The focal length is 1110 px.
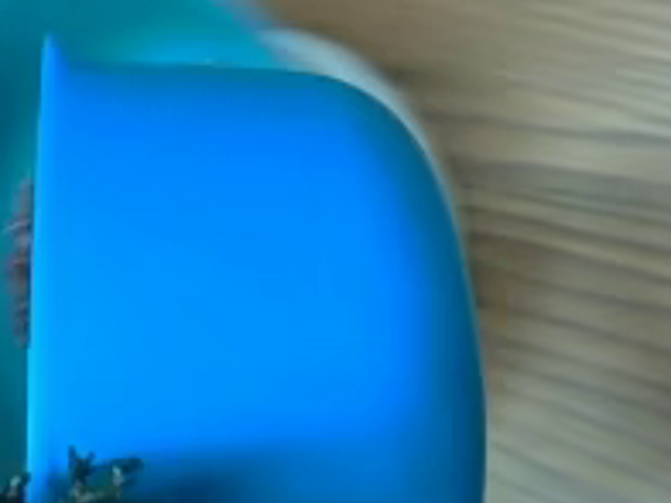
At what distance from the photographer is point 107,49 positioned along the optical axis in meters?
0.353

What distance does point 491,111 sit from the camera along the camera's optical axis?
1.185 feet

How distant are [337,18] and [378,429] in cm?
29.2

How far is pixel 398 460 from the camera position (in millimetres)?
110

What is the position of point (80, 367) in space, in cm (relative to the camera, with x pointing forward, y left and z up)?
(9.7, 2.2, -1.0)

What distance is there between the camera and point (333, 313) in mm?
108

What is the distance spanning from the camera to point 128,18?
337 millimetres

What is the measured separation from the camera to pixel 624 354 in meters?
0.342

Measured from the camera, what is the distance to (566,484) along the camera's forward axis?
1.137 feet

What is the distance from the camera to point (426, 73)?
37.0 centimetres

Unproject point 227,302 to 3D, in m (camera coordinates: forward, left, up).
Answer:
(0.104, 0.010, -0.005)

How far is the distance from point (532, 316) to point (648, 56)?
0.268 ft

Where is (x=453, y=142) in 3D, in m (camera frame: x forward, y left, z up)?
(0.365, -0.035, 0.035)

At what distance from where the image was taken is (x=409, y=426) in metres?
0.110
